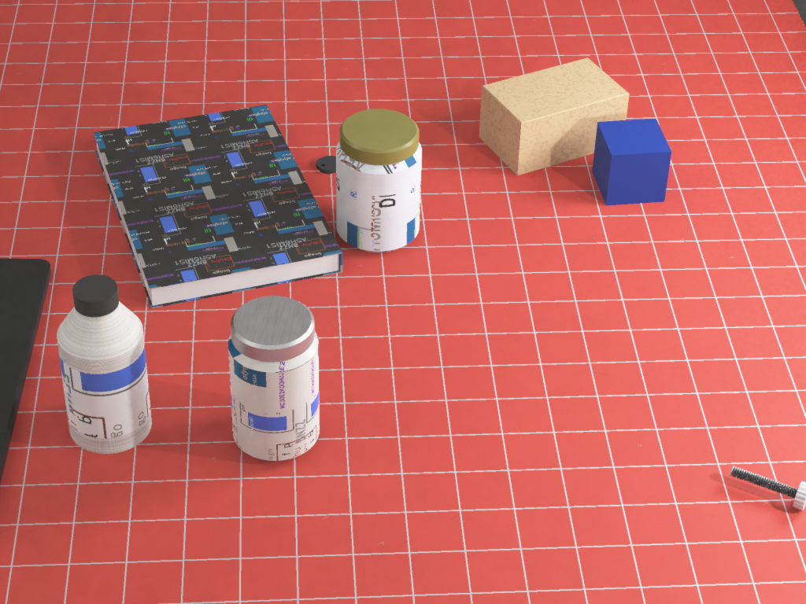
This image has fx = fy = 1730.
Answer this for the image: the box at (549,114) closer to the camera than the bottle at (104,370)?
no
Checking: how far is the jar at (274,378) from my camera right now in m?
around 1.16 metres
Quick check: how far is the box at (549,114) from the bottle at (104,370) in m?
around 0.49 metres
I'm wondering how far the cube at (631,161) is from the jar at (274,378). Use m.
around 0.43 metres
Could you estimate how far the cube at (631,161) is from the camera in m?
around 1.44 metres
